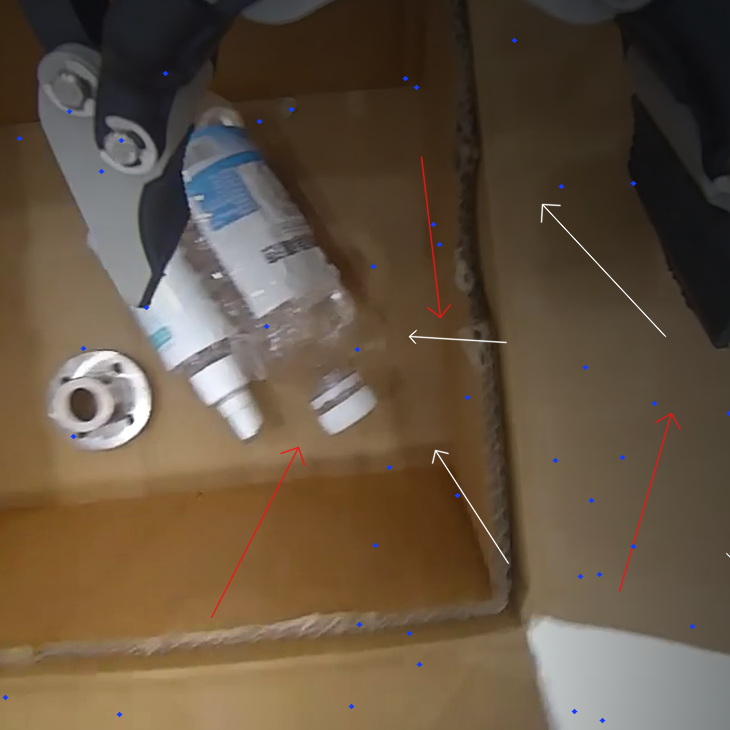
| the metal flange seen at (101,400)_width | 5.9 cm |
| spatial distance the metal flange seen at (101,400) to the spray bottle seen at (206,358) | 7.0 cm |
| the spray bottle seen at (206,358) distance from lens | 28.2 cm |
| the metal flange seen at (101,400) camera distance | 29.5 cm |
